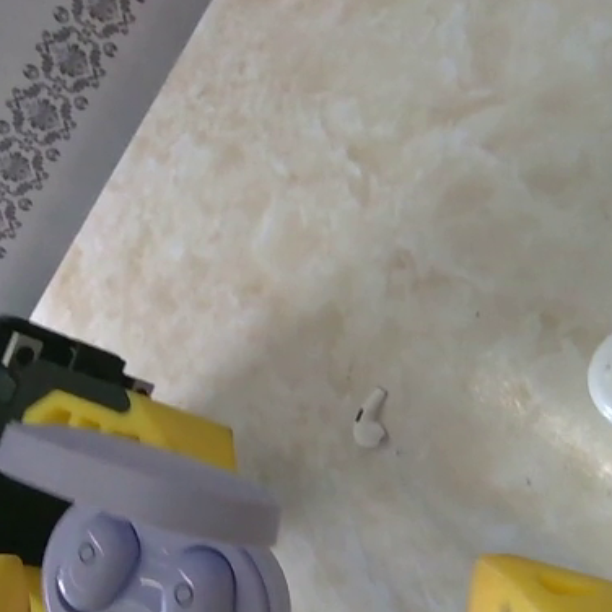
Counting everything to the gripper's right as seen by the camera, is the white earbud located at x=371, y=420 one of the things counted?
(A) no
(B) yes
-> (B)
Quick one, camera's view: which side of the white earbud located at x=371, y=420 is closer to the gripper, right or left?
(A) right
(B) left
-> (B)
